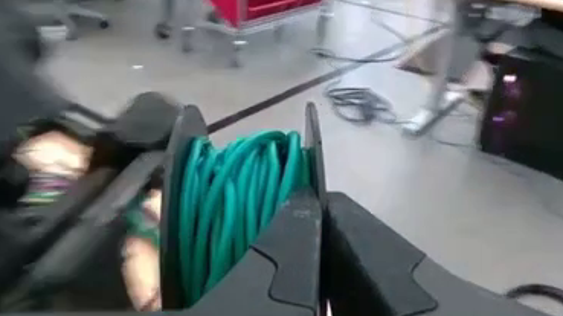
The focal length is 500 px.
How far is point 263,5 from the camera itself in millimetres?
3163

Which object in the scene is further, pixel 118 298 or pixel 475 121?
pixel 475 121

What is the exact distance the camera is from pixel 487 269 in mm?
1677

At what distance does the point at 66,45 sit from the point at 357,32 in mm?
2172

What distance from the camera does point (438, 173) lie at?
219.4cm

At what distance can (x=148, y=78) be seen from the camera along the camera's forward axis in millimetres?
2854

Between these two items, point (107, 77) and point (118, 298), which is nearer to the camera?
point (118, 298)

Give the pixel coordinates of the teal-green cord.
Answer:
(235, 202)

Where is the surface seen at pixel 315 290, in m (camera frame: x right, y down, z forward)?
(0.004, 0.017, 0.065)

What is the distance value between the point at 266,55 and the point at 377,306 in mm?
3403

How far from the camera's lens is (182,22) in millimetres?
3500

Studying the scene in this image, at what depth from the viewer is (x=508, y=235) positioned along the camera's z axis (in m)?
1.84

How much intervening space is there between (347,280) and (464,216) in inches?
77.86

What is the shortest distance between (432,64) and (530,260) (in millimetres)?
1906

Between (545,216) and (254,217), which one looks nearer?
(254,217)

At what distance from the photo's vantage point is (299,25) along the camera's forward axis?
407.4 cm

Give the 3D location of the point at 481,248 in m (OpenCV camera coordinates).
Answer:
(0.703, 0.314, 1.769)

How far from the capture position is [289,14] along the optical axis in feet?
11.03
